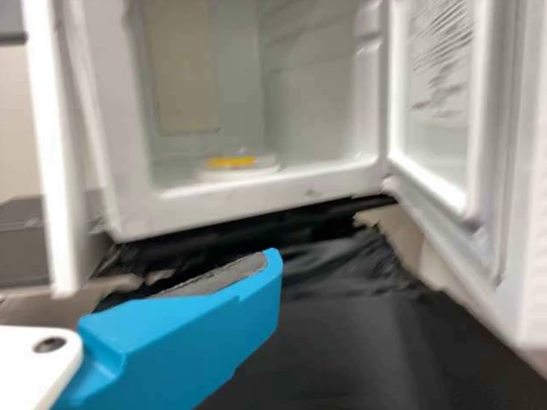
> Check if point (x=244, y=210) is closer to camera than point (x=202, y=111). Answer yes or no.
Yes
> How far away from the viewer does the dish at (x=239, y=167) sit? Roughly is fine.
382 mm
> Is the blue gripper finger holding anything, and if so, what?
Nothing that can be seen
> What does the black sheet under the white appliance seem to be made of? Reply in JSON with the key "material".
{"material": "plastic"}
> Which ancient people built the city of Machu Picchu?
The Inca
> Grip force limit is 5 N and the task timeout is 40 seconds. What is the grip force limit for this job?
5 N
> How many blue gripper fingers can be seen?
One blue gripper finger can be seen.
